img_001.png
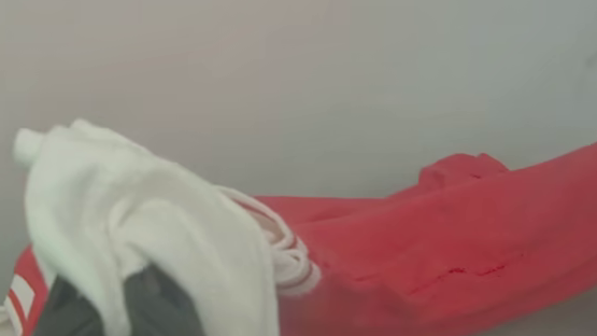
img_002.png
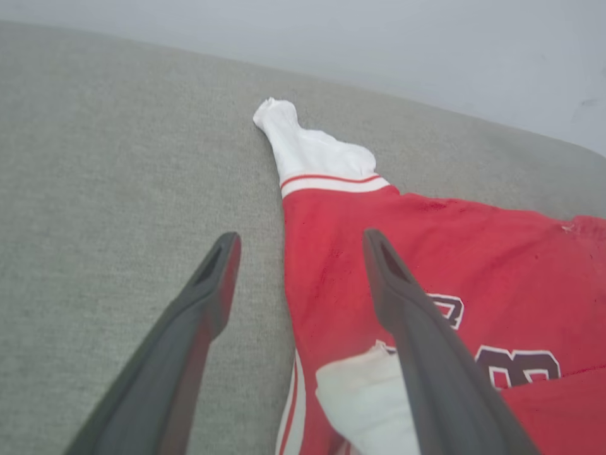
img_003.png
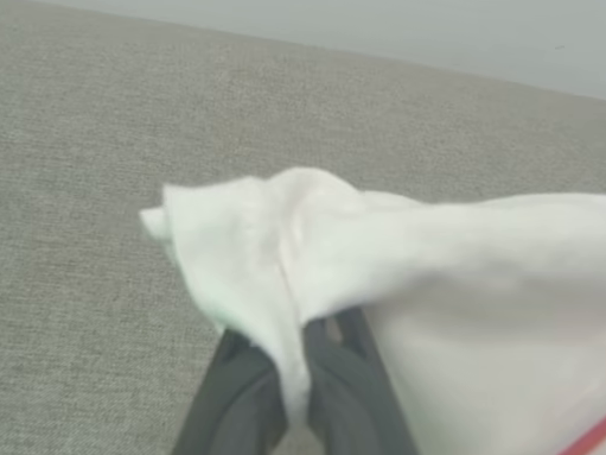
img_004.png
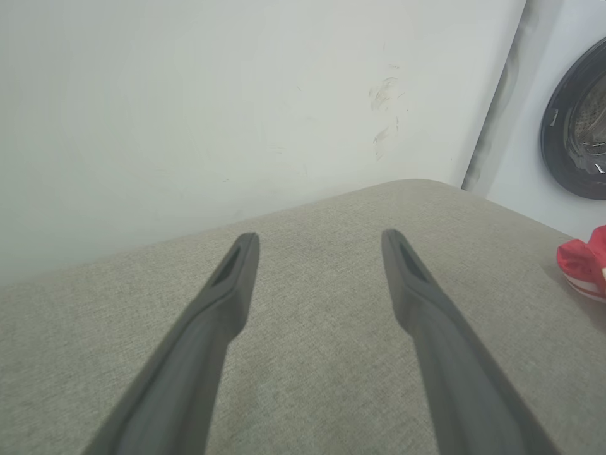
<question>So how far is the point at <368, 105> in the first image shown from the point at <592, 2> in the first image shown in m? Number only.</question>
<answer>0.244</answer>
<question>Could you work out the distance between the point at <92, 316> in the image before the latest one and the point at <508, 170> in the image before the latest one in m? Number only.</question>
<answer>0.248</answer>
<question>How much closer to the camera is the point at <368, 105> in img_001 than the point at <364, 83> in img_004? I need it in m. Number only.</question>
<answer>0.124</answer>
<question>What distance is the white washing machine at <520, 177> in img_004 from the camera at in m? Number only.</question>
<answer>0.952</answer>
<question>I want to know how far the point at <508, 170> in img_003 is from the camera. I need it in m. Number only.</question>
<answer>0.348</answer>
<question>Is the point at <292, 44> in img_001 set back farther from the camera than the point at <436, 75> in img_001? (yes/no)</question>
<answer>No</answer>
